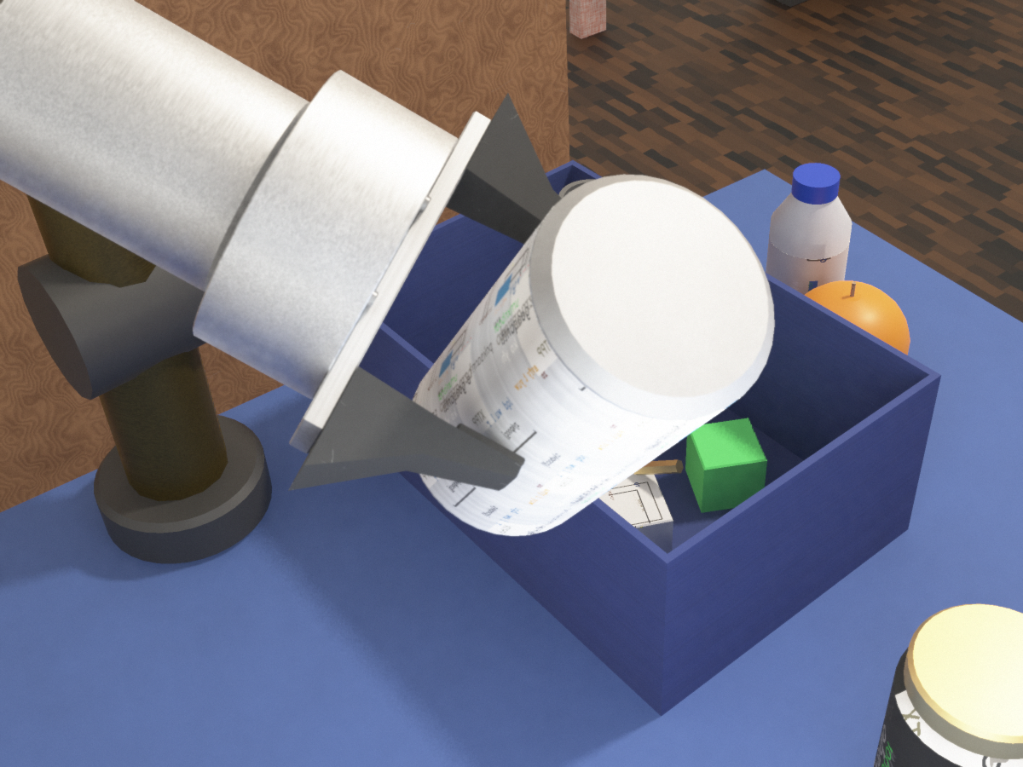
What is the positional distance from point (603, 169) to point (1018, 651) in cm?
201.7

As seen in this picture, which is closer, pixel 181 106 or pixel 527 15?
pixel 181 106

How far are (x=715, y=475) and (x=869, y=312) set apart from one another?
5.94 inches

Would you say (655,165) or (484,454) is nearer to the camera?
(484,454)

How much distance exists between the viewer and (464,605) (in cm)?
73.9

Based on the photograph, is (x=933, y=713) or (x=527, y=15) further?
(x=527, y=15)

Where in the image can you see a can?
[601,348]

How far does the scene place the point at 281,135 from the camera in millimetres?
332

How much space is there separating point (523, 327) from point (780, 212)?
0.583 metres

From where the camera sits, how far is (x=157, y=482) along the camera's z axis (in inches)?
29.78

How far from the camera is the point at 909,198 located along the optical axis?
7.701 feet

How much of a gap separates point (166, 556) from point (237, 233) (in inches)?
19.24

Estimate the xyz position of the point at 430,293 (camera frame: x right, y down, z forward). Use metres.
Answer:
(-0.052, -0.058, 0.842)

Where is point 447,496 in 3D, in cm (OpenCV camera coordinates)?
(-1.9, 3.5, 39.6)

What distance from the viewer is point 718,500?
0.774 metres

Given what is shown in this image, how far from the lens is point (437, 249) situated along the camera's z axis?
0.826 meters

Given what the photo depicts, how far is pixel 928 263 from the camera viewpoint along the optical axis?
2196 millimetres

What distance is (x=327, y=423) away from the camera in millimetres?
328
